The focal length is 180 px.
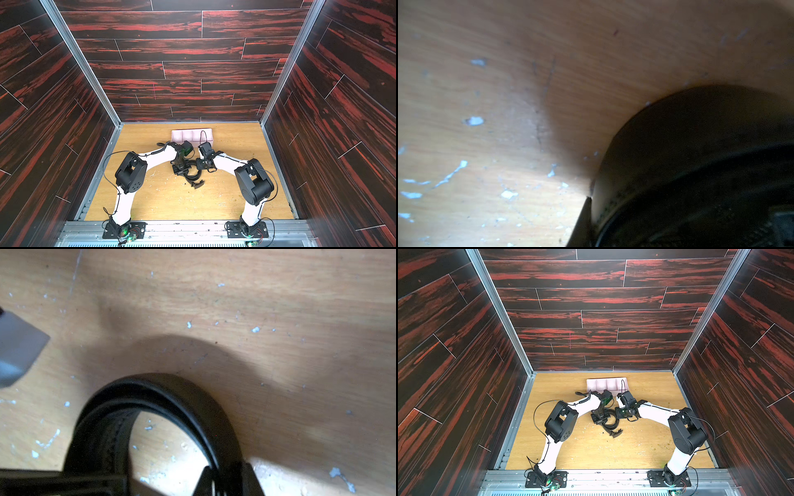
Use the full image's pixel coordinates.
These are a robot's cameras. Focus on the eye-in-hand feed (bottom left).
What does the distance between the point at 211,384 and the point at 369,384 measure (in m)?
0.09

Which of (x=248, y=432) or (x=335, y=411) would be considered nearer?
(x=335, y=411)

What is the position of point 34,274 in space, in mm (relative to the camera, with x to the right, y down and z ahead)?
(-149, -85, 188)

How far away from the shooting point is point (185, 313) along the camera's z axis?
0.13 meters

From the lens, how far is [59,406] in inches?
7.31

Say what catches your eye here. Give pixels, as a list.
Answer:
- coiled black belt (184, 401)

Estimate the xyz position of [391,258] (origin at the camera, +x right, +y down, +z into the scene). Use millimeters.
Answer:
(100, -55, 82)

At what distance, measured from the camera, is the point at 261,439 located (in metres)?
0.11

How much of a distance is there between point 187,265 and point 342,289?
0.10m

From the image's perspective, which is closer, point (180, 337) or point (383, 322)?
point (383, 322)

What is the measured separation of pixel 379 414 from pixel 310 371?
0.133 ft

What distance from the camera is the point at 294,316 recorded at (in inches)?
3.99

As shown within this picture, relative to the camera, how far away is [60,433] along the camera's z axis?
0.611 ft

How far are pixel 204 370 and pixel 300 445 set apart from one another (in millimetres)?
75

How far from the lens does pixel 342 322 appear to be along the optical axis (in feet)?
0.30

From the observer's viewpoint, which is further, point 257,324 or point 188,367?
point 188,367

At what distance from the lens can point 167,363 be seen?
137 mm

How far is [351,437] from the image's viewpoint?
9.3 cm
